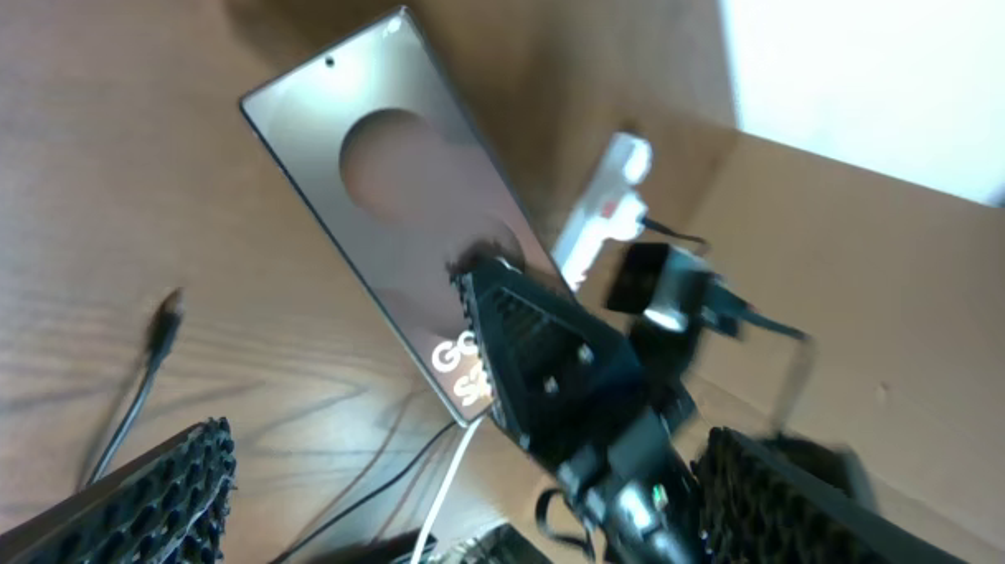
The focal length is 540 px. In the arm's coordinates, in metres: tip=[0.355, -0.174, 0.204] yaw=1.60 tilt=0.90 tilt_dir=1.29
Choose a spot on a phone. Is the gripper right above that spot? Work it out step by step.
Phone: pixel (362, 124)
Spot straight below the gripper: (43, 120)
Gap right in the picture ≈ 0.079 m
Gap up in the picture ≈ -0.002 m
Picture right, in the arm's axes = (cos(yaw), sin(yaw)) = (cos(1.60), sin(1.60)) = (-0.029, 1.000)
Picture up, in the arm's axes = (-sin(yaw), cos(yaw)) = (-1.000, -0.029)
Move = gap right × picture right + gap up × picture up = 0.079 × (-0.029, 1.000) + (-0.002) × (-1.000, -0.029) = (0.000, 0.079) m
Goal = tip + move = (0.355, -0.174) + (0.000, 0.079) = (0.355, -0.095) m
Length of the move = √(0.000² + 0.079²) = 0.079 m
Lined up (within 0.02 m)? 0.079 ≥ 0.02, so no
